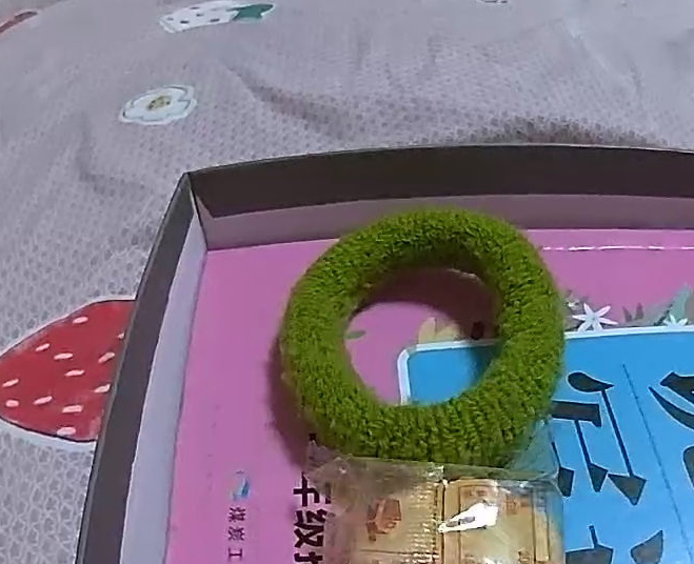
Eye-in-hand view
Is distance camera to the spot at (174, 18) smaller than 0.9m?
yes
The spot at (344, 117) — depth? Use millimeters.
about 261mm
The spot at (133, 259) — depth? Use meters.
about 0.213m
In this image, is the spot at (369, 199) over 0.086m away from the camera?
yes
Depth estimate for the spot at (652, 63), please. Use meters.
about 0.314m
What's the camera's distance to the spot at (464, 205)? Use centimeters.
about 20.4cm
